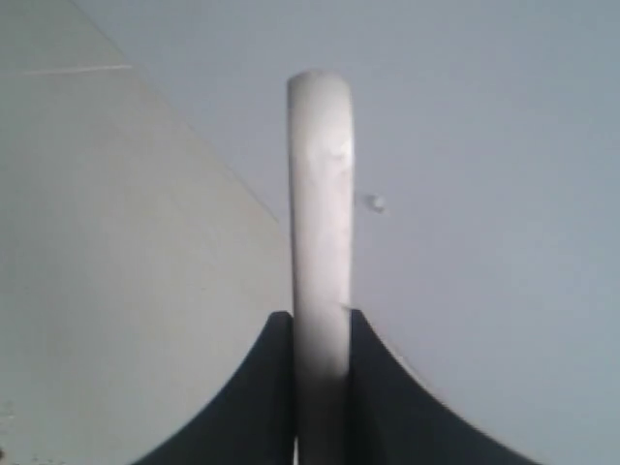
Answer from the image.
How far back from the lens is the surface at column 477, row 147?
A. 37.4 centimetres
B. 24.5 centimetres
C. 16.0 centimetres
A
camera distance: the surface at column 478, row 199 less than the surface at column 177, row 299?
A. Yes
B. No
A
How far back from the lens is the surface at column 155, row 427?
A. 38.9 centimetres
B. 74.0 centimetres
A
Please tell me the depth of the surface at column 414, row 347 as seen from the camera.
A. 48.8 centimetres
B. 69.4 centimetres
A
